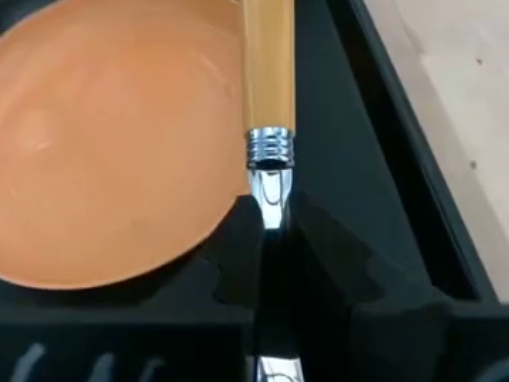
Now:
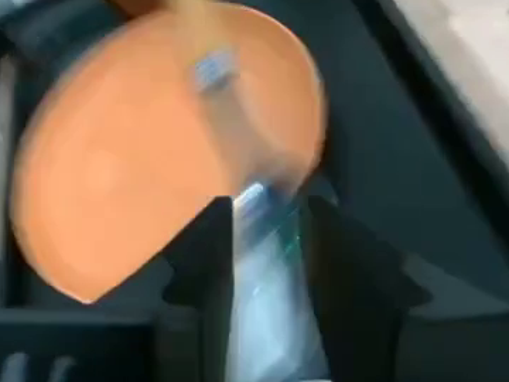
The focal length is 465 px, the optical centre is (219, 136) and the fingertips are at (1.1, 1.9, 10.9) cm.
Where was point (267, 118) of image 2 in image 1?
[223, 116]
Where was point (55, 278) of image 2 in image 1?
out of view
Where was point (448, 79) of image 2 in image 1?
[416, 117]
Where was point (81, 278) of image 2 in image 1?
out of view
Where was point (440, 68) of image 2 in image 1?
[410, 104]
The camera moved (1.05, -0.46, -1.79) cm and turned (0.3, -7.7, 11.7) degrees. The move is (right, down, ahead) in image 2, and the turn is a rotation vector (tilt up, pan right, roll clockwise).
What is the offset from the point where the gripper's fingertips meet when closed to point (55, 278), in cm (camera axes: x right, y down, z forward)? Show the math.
In image 1: out of view, so can't triangulate
Depth by eye ≈ 30.6 cm
Right of the camera = (x - centre x) × depth / focal length = (55 - 219) × 30.6 / 465 = -10.8 cm
Down from the camera = (y - centre y) × depth / focal length = (278 - 136) × 30.6 / 465 = 9.3 cm
Offset = (right, down, depth) - fingertips = (-10.8, 9.3, 30.6) - (1.1, 1.9, 10.9) = (-11.9, 7.4, 19.7) cm
Between the fingers? no
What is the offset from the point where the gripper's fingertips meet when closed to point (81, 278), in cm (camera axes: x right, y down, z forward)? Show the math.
In image 1: out of view, so can't triangulate
Depth by eye ≈ 31.1 cm
Right of the camera = (x - centre x) × depth / focal length = (81 - 219) × 31.1 / 465 = -9.2 cm
Down from the camera = (y - centre y) × depth / focal length = (278 - 136) × 31.1 / 465 = 9.5 cm
Offset = (right, down, depth) - fingertips = (-9.2, 9.5, 31.1) - (1.1, 1.9, 10.9) = (-10.3, 7.6, 20.2) cm
Between the fingers? no
